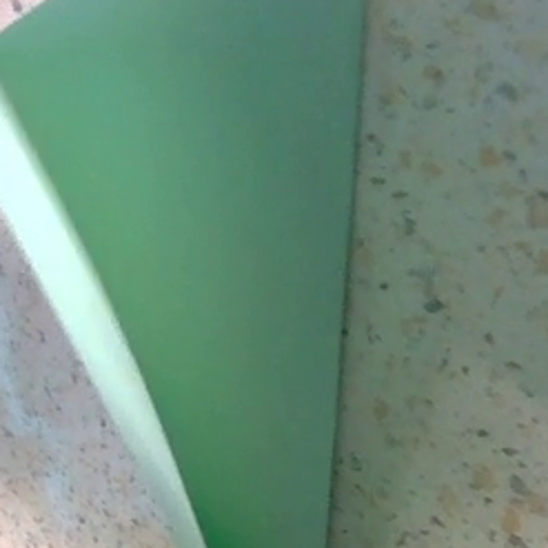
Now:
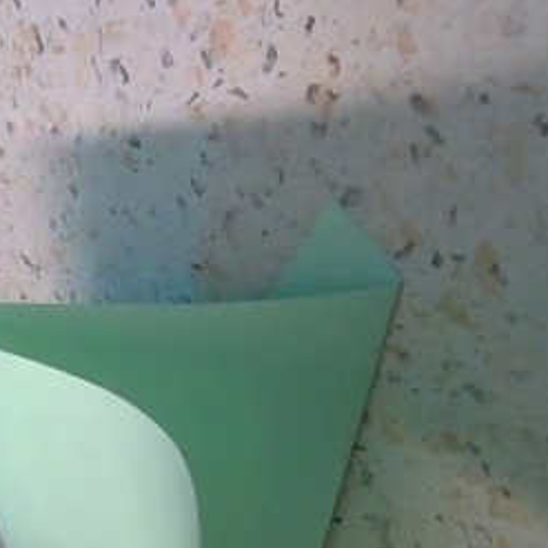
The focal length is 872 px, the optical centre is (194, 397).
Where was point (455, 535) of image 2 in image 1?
[497, 263]
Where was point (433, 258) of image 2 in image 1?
out of view
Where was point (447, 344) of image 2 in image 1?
[478, 48]
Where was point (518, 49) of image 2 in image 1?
out of view
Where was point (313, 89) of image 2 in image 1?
out of view
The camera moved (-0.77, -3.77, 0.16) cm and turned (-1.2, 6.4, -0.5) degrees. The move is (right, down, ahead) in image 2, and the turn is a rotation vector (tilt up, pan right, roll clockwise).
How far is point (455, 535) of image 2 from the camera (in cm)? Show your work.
Same point in image 1: (497, 263)
Lens distortion: small
Without the rotation = (497, 263) rotated by (1.2, -6.4, 0.5) degrees = (393, 251)
Shift in y = 251 − 535 = -284 px
Pixels from centre = 251 − 397 = -146 px
Depth = (focal length × move down − pixels from centre × move ahead) / shift = (872 × (-3.77) − (-146) × 0.16) / (-284) = (-3287.44 − (-23.36)) / (-284) = -3264.08 / (-284) = 11.5 cm
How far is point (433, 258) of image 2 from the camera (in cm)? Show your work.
Same point in image 1: out of view, so can't triangulate
Estimated depth ≈ 10.2 cm
